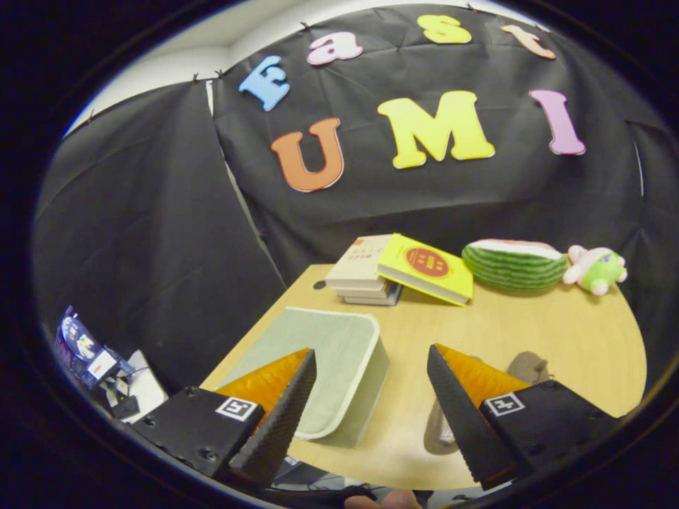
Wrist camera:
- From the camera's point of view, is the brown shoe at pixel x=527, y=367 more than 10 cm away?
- yep
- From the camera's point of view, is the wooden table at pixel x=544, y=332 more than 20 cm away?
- yep
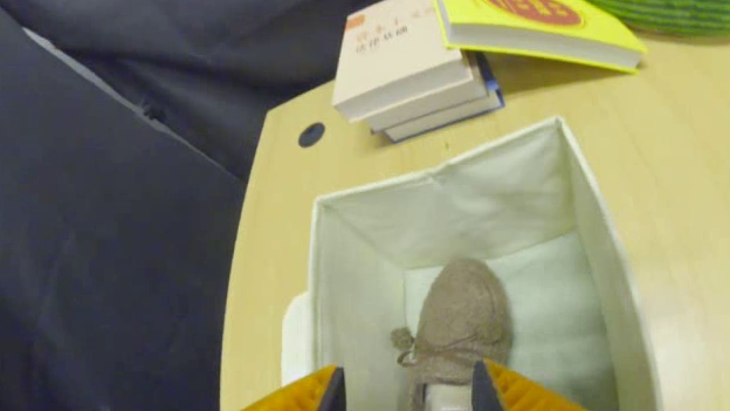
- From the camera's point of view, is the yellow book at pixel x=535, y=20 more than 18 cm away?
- yep
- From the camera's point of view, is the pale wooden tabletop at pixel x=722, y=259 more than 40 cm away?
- nope
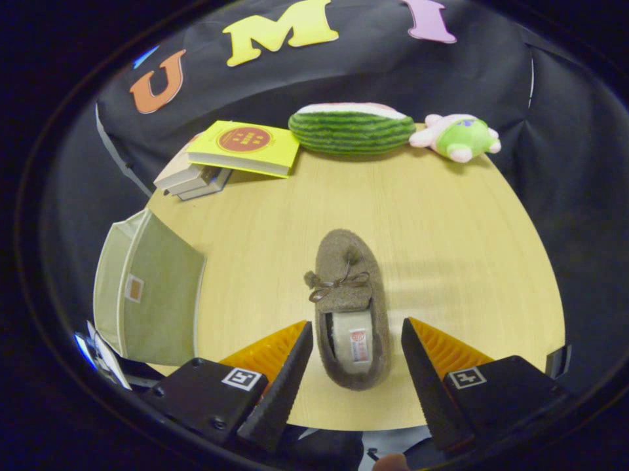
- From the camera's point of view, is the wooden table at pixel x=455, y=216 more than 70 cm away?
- nope
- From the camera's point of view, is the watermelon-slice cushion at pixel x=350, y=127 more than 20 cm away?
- yep
